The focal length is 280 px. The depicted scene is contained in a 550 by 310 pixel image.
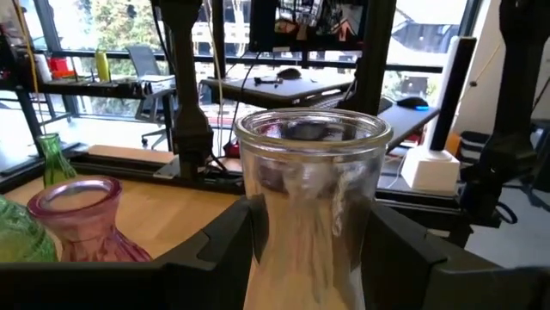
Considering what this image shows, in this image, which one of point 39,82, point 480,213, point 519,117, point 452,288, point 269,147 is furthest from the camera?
point 39,82

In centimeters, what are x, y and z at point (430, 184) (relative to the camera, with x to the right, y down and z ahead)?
(132.3, 23.0, 238.3)

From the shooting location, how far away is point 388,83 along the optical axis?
3274 millimetres

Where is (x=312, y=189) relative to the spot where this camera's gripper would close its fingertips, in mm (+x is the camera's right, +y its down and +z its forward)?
(0, -10, -31)

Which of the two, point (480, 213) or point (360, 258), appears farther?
point (480, 213)

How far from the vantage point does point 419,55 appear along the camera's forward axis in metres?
3.135

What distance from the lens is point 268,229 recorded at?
8.8 cm

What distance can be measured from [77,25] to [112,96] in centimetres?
217.0

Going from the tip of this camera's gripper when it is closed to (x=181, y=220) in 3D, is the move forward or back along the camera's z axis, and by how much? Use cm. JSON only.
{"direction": "forward", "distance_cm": 42.1}

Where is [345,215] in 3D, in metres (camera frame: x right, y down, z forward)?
(0.021, 0.017, 0.084)

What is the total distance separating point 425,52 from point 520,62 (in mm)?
3128

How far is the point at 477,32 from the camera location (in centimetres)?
277.0

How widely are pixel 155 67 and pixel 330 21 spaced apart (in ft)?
7.991

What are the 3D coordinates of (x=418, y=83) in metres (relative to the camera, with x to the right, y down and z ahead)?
(1.639, -0.866, 3.201)

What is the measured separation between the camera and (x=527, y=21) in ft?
1.385

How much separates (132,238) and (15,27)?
229.5 cm

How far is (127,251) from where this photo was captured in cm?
14.8

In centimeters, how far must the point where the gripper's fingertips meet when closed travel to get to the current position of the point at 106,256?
10.6

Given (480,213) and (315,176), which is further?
(480,213)

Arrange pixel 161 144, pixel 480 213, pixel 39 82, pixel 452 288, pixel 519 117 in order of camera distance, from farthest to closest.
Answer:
pixel 161 144 > pixel 39 82 > pixel 480 213 > pixel 519 117 > pixel 452 288

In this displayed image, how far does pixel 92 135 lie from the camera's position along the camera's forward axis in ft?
10.476

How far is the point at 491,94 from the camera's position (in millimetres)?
2644

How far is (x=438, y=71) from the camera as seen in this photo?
3.124 meters

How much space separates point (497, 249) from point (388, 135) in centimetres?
231.1

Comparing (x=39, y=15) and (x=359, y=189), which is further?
(x=39, y=15)

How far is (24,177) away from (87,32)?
11.570 feet

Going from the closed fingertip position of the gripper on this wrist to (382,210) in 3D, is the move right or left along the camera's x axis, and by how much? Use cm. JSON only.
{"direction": "right", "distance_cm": 2.4}
